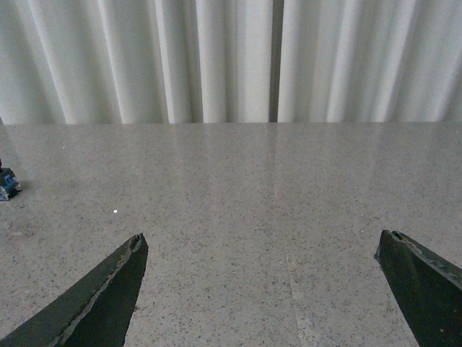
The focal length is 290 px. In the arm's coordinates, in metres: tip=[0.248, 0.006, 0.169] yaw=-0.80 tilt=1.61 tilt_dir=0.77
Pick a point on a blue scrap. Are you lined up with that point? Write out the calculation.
Blue scrap: pixel (6, 183)
Spot straight below the gripper: below the image
Offset right in the image ≈ -0.335 m
Offset up in the image ≈ 0.274 m
Image right, in the arm's axes = (cos(yaw), sin(yaw)) = (cos(-0.80), sin(-0.80)) = (0.697, -0.717)
Image up, in the arm's axes = (-sin(yaw), cos(yaw)) = (0.717, 0.697)
Move = offset right × image right + offset up × image up = -0.335 × (0.697, -0.717) + 0.274 × (0.717, 0.697) = (-0.037, 0.431) m
New position = tip + move = (0.248, 0.006) + (-0.037, 0.431) = (0.211, 0.437) m
Distance to move = √((-0.037)² + 0.431²) = 0.433 m
Lined up (within 0.02 m)? 0.433 ≥ 0.02, so no
